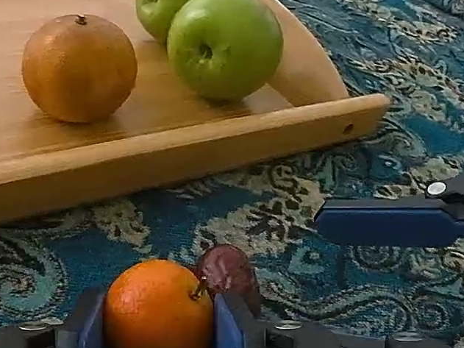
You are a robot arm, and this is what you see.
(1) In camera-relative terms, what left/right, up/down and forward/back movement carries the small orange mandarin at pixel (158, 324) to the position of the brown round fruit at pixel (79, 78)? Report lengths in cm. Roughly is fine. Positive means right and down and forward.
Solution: [-3, -8, 8]
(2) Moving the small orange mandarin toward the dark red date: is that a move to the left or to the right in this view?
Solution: right
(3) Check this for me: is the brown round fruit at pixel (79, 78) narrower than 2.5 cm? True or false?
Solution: False
